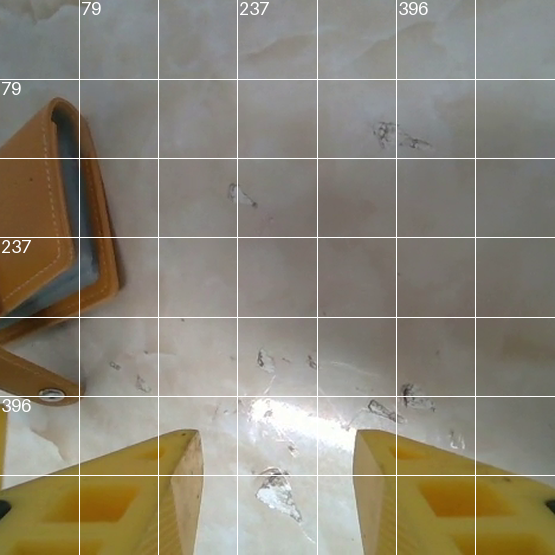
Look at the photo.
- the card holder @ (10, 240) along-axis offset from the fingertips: 0.09 m
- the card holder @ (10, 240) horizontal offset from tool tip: Left by 0.10 m
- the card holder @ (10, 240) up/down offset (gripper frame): Up by 0.01 m
